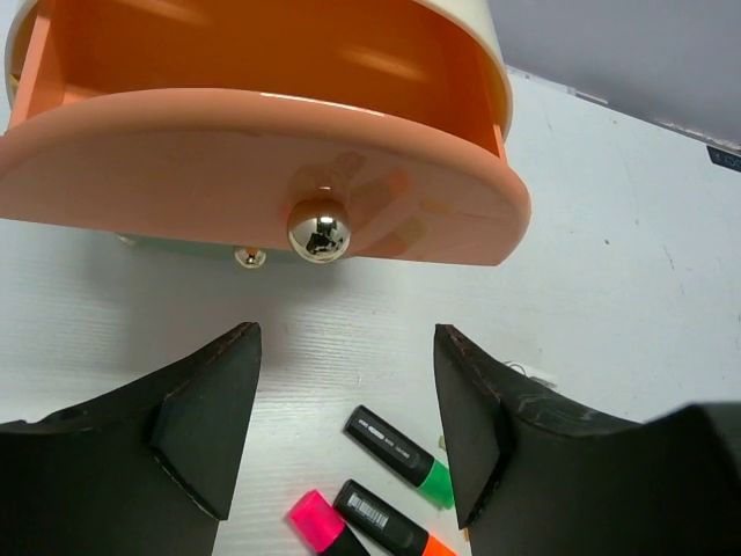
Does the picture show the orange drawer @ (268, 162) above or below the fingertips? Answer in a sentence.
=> In the picture, the orange drawer @ (268, 162) is above the fingertips.
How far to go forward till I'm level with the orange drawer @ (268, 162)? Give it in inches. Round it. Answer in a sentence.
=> The forward offset of the orange drawer @ (268, 162) from the gripper's fingertips along the gripper's axis is 1 inch.
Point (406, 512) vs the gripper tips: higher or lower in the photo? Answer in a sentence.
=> Point (406, 512) is lower in the photo.
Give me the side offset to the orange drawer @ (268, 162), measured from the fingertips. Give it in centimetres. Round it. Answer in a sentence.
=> Taken left-right from the claw, the orange drawer @ (268, 162) is located 2 centimetres left.
